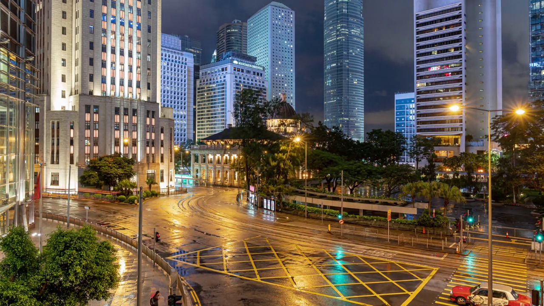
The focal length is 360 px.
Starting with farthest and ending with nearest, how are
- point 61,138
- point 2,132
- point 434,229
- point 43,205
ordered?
point 61,138 → point 43,205 → point 434,229 → point 2,132

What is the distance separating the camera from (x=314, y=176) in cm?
6738

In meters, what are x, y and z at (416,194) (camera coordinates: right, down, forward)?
(18.36, 5.33, 46.31)

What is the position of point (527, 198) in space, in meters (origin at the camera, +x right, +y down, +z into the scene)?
(49.75, 8.89, 70.81)

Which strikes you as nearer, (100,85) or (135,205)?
(135,205)

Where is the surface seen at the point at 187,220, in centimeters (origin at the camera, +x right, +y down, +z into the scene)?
(-1108, 886, 4756)

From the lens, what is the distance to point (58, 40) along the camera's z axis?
79812 millimetres

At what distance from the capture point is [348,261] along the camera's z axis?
29203mm

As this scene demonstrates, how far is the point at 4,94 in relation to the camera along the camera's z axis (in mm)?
26422

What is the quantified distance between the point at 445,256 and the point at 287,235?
15447 millimetres

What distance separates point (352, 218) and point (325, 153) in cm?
2489

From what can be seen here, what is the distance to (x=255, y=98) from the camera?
66750mm

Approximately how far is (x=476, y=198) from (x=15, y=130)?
253 ft

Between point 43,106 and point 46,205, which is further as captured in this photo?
point 43,106

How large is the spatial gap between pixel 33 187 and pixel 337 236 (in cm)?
3314

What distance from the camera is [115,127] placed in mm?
79188

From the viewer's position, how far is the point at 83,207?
2315 inches

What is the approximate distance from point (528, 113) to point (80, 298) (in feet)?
186

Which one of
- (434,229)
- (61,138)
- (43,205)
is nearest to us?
(434,229)

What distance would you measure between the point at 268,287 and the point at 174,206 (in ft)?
134

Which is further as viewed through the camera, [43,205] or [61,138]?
[61,138]

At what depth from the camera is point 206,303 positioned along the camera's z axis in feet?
67.9

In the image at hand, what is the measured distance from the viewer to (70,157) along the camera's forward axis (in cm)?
7650
